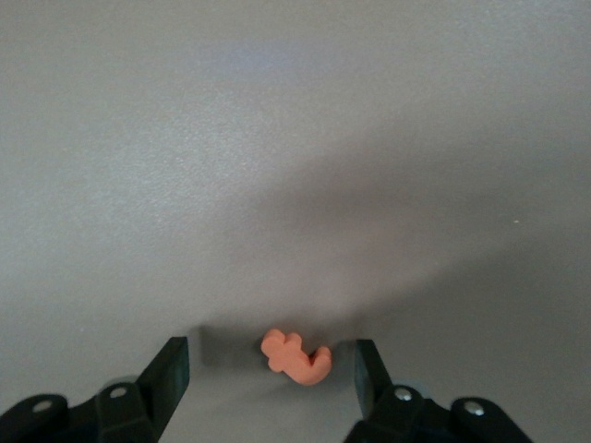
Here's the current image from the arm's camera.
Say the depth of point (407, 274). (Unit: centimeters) 15.3 centimeters.
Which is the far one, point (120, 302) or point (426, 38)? Point (120, 302).
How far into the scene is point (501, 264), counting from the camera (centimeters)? 15.0 centimeters.
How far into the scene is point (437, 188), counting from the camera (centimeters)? 14.7 centimeters.
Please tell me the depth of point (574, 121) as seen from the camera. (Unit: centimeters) 14.1 centimeters.
